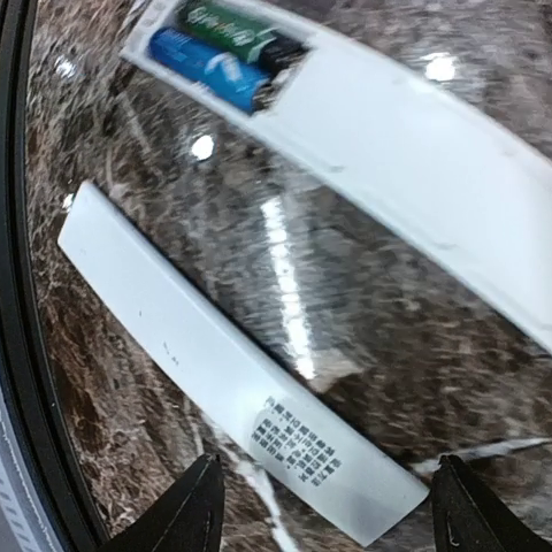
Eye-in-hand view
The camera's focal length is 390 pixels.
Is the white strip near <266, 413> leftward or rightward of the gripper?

left

